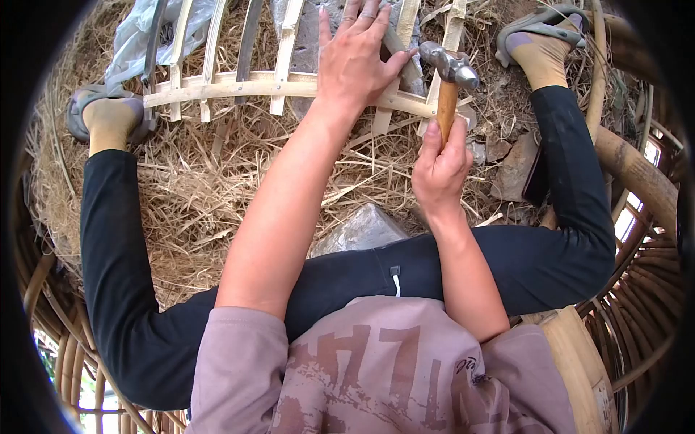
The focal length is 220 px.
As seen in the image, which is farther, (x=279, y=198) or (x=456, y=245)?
(x=456, y=245)

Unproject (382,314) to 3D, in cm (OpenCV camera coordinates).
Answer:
(3.0, 9.5, 21.8)

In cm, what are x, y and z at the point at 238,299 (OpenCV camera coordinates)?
(-10.7, 7.0, 17.9)

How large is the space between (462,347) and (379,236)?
28.1cm

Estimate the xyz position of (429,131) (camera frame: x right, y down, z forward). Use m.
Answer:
(0.086, -0.105, 0.226)

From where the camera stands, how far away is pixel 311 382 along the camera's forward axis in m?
0.146

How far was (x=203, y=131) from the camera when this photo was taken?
1.061ft

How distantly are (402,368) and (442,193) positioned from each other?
194 millimetres

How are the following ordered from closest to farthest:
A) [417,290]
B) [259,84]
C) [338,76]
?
[338,76], [259,84], [417,290]

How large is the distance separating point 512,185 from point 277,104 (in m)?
0.497

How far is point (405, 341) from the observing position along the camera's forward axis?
0.192 meters

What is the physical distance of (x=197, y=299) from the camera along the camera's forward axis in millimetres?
221

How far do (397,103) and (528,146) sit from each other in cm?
32.9

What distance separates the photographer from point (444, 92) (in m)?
0.175

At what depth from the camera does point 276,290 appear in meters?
0.204

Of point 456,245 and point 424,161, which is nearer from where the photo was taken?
point 424,161

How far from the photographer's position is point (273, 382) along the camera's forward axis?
0.504 feet

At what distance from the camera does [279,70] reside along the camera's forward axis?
228 millimetres

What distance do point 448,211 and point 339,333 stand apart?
19.3 cm

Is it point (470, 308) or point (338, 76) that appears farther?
point (470, 308)

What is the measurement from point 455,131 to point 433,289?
0.792ft

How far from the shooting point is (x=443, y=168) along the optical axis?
227 mm

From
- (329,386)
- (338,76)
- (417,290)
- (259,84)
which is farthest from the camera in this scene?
(417,290)
